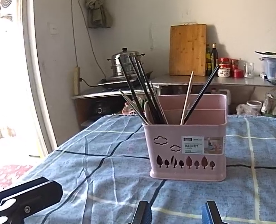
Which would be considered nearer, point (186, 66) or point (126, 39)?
point (186, 66)

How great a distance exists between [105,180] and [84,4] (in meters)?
1.839

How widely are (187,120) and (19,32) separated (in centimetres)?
155.9

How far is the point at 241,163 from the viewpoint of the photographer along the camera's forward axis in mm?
385

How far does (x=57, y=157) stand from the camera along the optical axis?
559 mm

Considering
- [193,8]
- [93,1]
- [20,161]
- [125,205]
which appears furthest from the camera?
[20,161]

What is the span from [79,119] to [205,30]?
1.279 m

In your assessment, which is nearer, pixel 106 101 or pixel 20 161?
pixel 106 101

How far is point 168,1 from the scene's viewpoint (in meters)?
1.685

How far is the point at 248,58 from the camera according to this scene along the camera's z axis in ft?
5.012

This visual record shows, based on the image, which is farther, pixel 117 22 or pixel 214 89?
pixel 117 22

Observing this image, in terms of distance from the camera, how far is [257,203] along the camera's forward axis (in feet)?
0.869

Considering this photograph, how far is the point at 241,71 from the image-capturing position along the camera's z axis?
4.840 ft

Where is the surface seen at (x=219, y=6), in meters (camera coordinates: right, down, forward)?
(0.615, -0.906, 1.520)

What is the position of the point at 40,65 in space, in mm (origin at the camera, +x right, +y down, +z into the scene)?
(-730, -373, 1457)

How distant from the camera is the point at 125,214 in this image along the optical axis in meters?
0.305

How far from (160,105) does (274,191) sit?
257 millimetres

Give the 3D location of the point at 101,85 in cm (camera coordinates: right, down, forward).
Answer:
(-28.6, -21.1, 163.8)

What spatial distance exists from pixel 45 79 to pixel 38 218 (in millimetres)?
1368

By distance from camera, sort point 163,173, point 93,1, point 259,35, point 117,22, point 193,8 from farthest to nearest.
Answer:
point 117,22, point 93,1, point 193,8, point 259,35, point 163,173

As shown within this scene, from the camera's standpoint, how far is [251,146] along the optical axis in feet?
1.482

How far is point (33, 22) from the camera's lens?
1.348 m

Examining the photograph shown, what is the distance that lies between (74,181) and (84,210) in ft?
0.356
